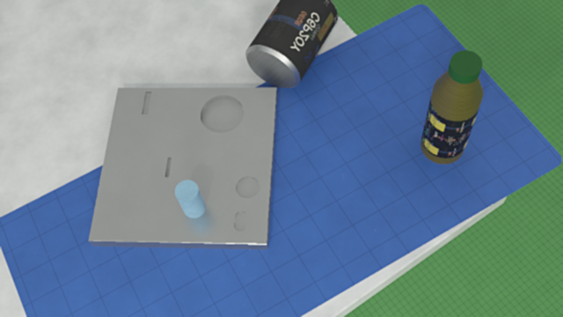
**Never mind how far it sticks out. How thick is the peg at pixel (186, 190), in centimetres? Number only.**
2.5

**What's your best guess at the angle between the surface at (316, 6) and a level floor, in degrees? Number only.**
30

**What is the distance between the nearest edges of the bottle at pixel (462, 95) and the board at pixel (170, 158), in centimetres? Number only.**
17.0

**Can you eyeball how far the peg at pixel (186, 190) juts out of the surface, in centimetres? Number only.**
4.5

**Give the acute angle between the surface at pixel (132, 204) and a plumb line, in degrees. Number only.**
90

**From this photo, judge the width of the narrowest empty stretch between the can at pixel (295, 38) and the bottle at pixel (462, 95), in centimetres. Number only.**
15.3

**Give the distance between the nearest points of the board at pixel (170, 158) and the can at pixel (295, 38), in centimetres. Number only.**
0.8

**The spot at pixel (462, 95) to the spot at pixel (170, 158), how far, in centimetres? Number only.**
33.6

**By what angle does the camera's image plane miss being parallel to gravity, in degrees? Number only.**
62

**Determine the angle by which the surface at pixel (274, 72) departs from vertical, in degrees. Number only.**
0

